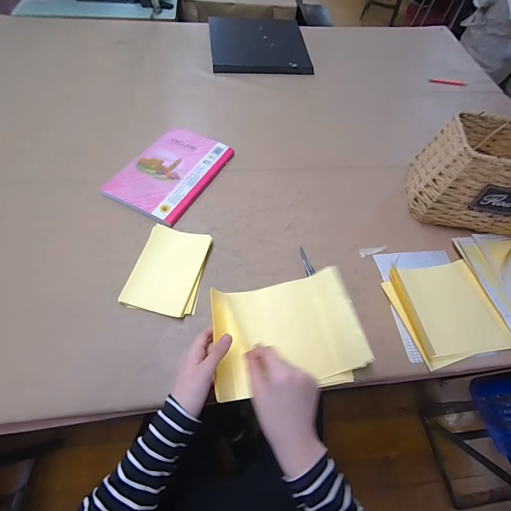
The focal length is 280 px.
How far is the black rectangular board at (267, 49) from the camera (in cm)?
91.9
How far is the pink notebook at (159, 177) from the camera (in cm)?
63.0
